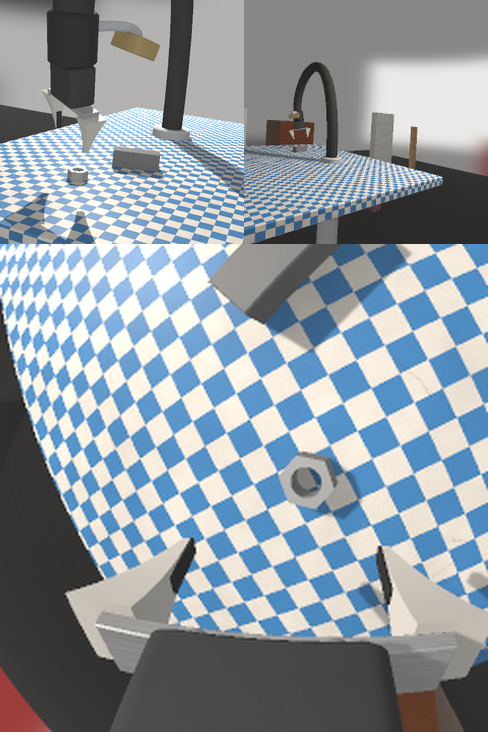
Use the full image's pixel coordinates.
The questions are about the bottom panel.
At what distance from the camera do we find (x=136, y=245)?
19.3 centimetres

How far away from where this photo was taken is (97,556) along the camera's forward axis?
0.899ft

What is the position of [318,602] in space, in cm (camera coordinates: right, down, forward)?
(4.4, 7.1, 20.5)

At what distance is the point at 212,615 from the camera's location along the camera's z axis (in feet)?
0.790

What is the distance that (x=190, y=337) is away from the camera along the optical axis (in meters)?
0.193

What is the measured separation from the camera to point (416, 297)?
140 mm

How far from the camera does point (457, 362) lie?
0.461 feet

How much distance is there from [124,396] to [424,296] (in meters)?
0.192

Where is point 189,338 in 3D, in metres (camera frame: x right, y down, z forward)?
(-0.036, -0.087, 0.194)

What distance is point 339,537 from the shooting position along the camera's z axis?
18.9cm

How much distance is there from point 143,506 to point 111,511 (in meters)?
0.036

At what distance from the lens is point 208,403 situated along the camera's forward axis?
199 mm

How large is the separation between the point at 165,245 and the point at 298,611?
25.2 cm
